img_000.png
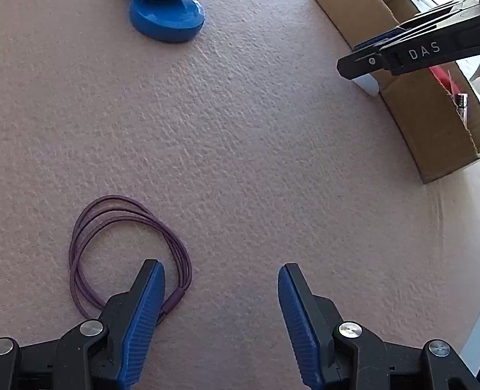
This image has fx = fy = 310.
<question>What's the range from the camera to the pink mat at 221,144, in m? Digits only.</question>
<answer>0.164</answer>
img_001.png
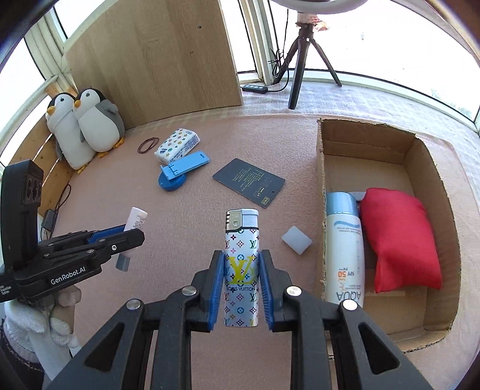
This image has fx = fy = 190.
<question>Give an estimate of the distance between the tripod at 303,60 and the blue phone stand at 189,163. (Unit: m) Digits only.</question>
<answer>0.302</answer>
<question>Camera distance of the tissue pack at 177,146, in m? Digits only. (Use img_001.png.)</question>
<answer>0.299</answer>
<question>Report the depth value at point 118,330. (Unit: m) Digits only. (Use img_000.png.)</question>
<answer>0.075</answer>
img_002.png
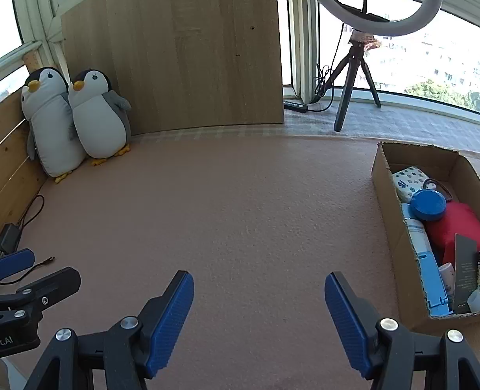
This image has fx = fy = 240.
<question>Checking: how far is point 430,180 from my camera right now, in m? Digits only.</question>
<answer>0.278</answer>
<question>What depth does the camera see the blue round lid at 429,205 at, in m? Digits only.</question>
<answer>0.232</answer>
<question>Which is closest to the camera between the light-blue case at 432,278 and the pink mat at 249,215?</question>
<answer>light-blue case</answer>
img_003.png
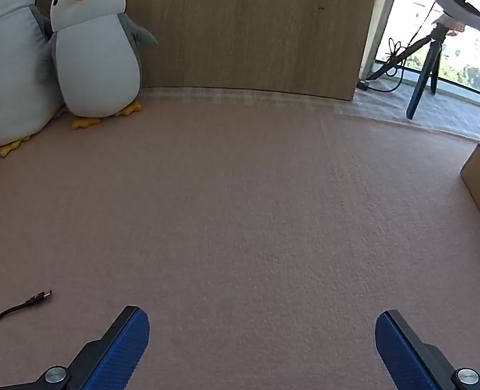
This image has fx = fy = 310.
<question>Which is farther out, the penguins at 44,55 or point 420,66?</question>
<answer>point 420,66</answer>
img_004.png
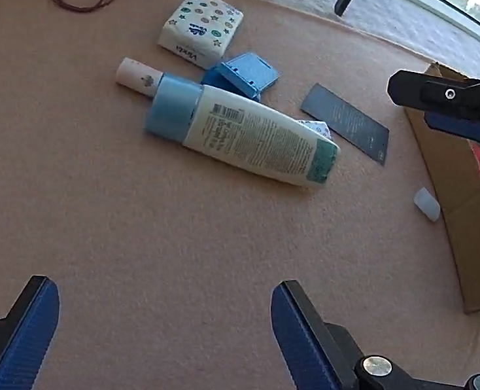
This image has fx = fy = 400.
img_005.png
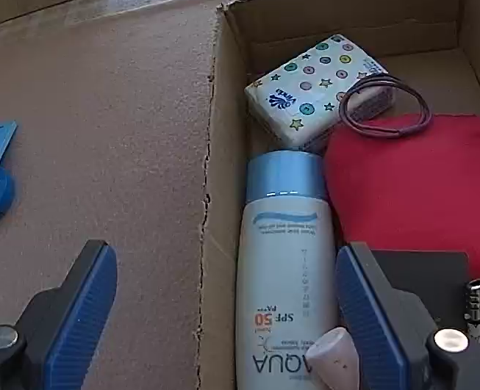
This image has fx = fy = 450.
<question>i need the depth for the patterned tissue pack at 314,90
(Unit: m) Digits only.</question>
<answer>0.249</answer>
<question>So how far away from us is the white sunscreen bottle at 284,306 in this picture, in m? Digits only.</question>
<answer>0.198</answer>
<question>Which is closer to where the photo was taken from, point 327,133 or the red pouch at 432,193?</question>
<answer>red pouch at 432,193</answer>
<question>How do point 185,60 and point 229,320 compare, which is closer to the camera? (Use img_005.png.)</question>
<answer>point 229,320</answer>
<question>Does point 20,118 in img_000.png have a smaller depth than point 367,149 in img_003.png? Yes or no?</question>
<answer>Yes</answer>
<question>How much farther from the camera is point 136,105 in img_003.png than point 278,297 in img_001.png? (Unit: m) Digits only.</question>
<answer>0.358</answer>
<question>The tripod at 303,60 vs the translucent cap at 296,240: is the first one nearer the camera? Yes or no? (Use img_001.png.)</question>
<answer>No</answer>
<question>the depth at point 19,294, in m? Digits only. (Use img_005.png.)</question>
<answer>0.273</answer>
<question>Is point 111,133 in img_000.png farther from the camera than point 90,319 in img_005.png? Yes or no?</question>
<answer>Yes</answer>
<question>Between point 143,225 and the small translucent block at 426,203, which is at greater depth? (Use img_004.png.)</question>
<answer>small translucent block at 426,203</answer>
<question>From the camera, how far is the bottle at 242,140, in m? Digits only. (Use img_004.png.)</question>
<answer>0.274</answer>
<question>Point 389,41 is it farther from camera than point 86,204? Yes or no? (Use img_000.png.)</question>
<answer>Yes</answer>
